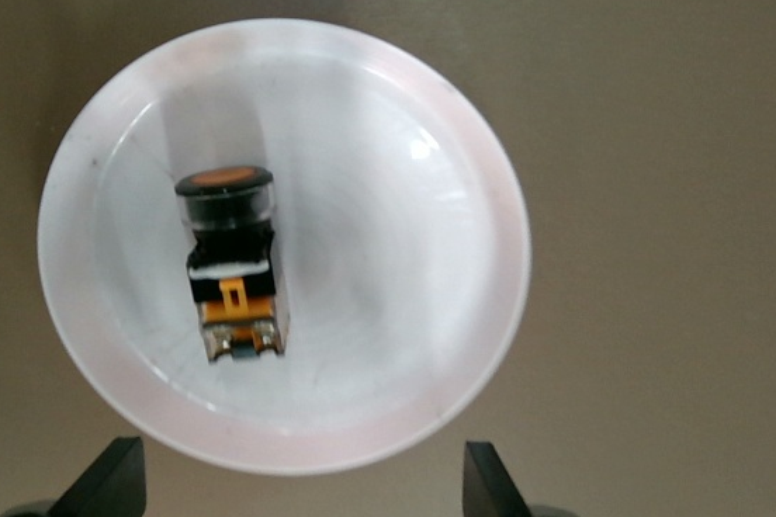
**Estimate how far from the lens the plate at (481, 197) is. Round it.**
21cm

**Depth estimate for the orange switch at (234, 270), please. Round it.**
19cm

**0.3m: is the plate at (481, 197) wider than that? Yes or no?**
no

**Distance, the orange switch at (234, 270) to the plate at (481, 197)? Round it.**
10cm

